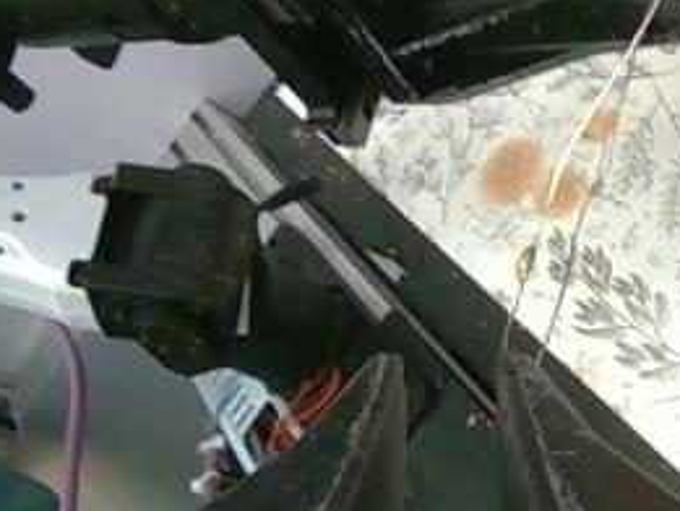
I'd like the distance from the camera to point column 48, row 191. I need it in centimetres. ~48.9 cm.
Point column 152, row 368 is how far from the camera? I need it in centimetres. ~71.5 cm.
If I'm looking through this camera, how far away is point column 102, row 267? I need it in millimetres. ~474 mm.
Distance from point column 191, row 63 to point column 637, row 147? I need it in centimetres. ~43.5 cm.
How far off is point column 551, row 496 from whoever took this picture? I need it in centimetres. ~9.3 cm.
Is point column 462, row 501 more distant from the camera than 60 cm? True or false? False.
